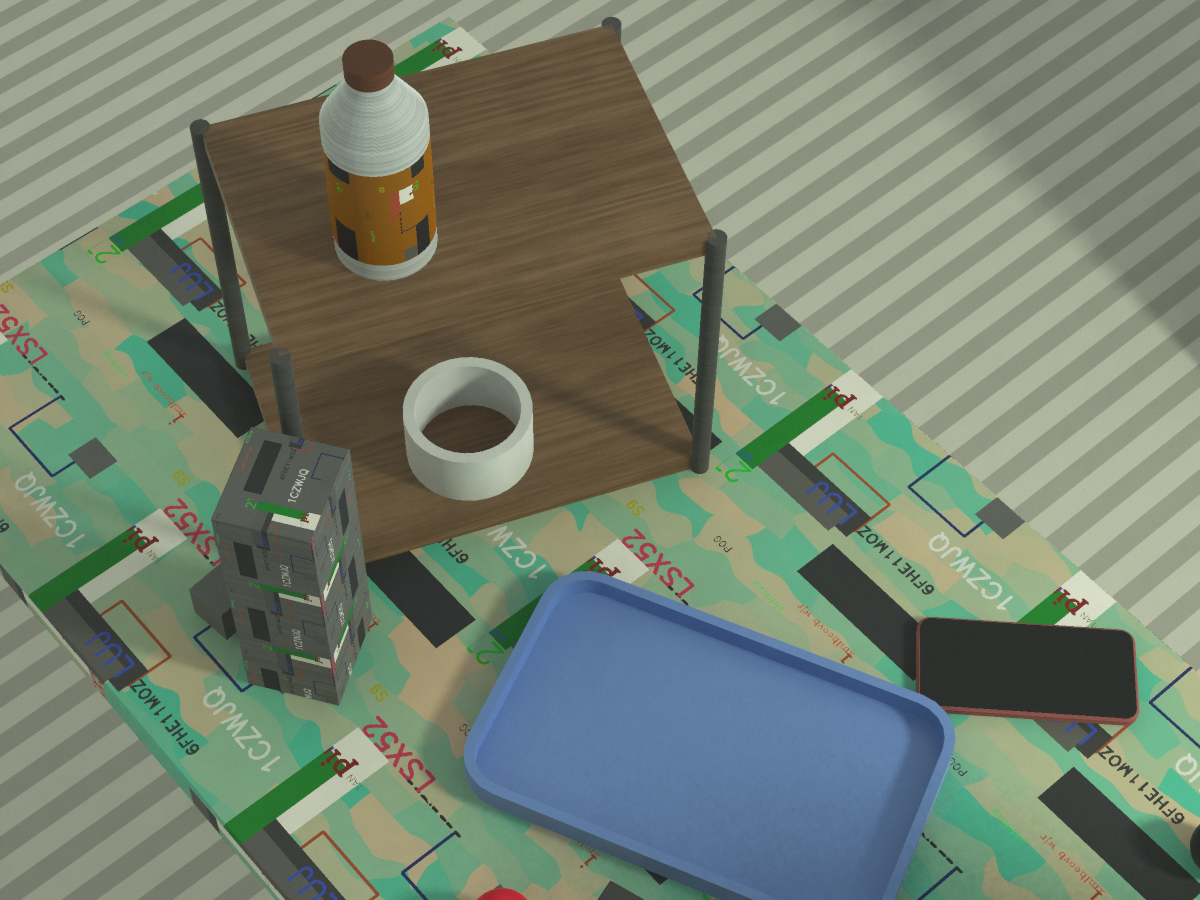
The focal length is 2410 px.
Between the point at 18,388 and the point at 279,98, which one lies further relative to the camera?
the point at 279,98

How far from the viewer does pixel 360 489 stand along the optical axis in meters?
1.73

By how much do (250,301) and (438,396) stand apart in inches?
7.60

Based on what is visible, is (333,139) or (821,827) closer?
(333,139)

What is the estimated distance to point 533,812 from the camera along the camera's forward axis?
1.58m

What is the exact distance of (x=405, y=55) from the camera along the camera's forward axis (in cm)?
199.3

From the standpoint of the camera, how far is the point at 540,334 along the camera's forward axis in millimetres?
1810

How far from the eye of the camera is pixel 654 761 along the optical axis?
1.62 m

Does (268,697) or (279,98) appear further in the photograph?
(279,98)

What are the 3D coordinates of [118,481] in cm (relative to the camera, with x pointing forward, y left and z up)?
(175.0, 34.9, -2.3)

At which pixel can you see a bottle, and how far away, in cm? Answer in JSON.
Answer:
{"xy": [378, 167], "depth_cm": 143.6}

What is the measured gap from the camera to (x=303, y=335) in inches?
59.02

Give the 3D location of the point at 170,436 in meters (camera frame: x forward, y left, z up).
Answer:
(1.773, 0.316, 0.010)

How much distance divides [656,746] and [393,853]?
190mm

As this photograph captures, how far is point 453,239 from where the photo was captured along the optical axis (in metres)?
1.54

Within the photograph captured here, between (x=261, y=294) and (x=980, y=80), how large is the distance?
1649 mm

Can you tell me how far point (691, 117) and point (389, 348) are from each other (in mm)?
1212

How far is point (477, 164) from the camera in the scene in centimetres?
158.0
